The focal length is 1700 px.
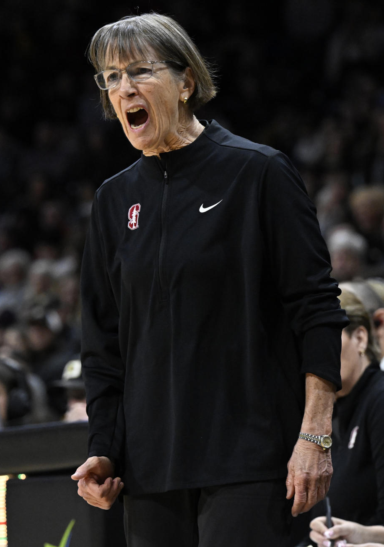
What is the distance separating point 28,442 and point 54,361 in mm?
7896

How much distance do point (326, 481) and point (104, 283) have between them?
2.97 feet

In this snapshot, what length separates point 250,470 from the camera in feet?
11.2

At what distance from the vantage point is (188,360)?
11.8 ft

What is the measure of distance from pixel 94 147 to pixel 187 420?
1628cm

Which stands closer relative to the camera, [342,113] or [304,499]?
[304,499]

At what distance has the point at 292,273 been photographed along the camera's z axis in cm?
358

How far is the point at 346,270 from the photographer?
11.5 metres

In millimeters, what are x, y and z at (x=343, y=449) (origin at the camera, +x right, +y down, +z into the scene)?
(512, 598, 5759)

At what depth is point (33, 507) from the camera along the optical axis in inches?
199

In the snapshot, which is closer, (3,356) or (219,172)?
(219,172)

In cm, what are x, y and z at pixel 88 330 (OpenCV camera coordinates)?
(-25, 14, 409)

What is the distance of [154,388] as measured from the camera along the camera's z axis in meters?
3.70

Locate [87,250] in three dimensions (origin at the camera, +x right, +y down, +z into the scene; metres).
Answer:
(-0.26, -0.06, 4.24)

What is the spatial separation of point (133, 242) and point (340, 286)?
266 centimetres

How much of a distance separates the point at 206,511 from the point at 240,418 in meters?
0.21

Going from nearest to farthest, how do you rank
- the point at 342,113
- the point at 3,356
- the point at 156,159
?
the point at 156,159 → the point at 3,356 → the point at 342,113

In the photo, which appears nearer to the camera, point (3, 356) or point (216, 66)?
point (216, 66)

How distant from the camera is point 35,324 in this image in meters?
13.6

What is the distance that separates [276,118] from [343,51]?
1.10 meters

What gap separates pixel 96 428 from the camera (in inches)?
153

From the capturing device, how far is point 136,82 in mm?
3810

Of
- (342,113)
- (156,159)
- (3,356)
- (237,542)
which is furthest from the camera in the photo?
(342,113)
